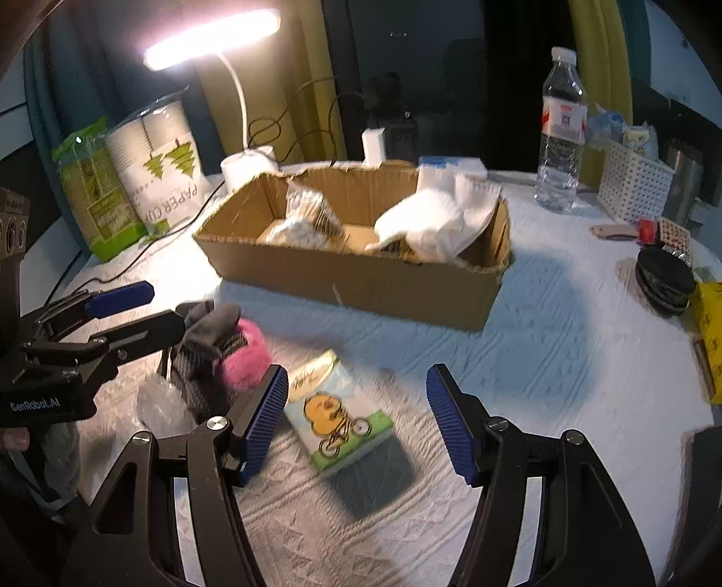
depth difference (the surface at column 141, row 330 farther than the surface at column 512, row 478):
5.5 centimeters
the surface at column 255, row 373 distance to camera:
15.9 centimeters
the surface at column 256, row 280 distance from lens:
24.5 centimeters
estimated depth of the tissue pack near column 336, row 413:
13.7 centimeters
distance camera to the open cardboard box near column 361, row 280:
18.5 centimeters
